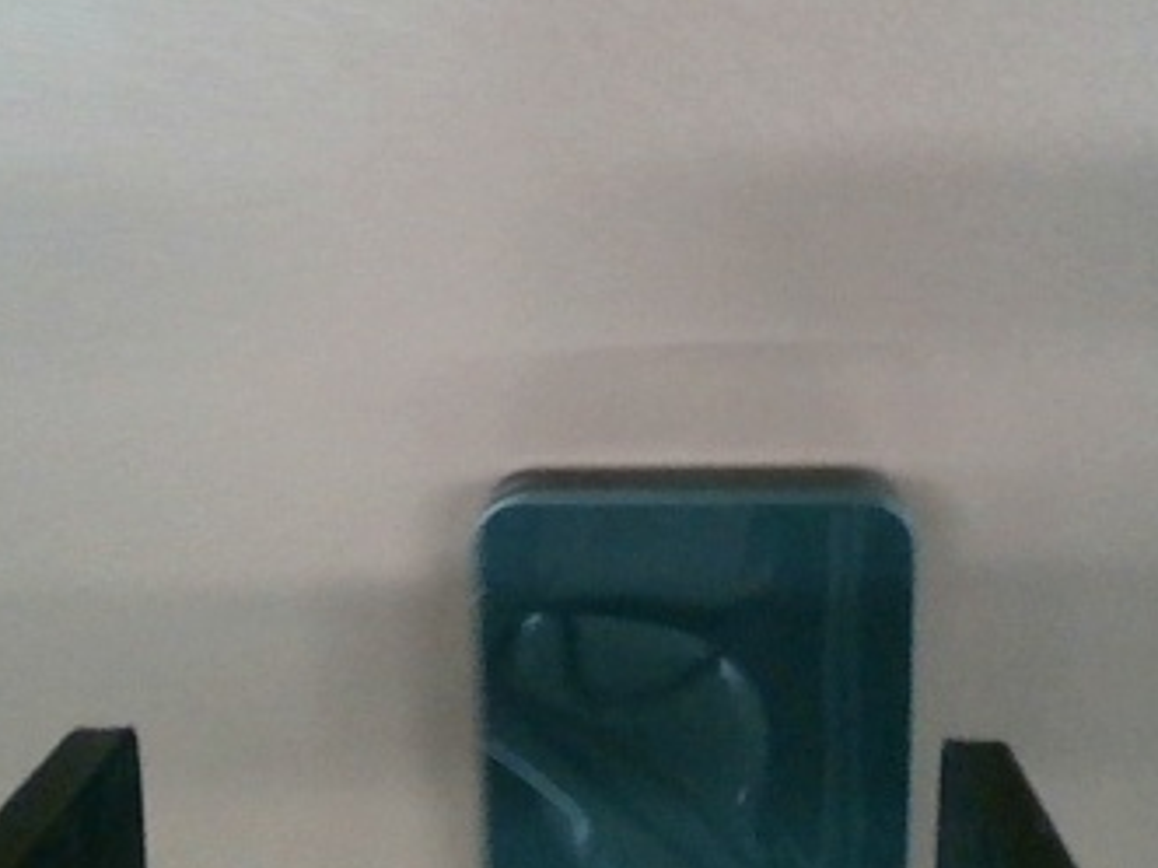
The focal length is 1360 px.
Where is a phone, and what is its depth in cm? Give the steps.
Location: (701, 712)
Edges: (481, 714), (911, 714)
Size in pixels = 911 - 481 = 430 px
True size ≈ 7.4 cm
Depth = focal length × true size / size in pixels = 1360 × 7.4 / 430 = 23.4 cm
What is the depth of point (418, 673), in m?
0.244
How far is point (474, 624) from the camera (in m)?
0.229
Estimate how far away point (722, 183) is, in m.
0.230
